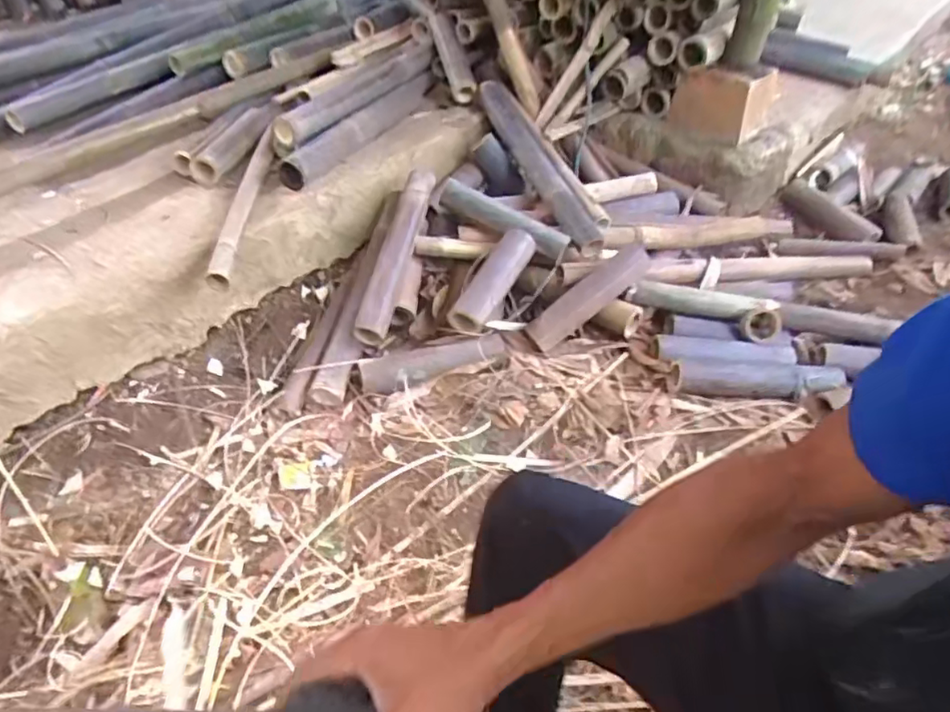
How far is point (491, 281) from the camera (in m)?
1.359
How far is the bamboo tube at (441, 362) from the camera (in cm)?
133.6
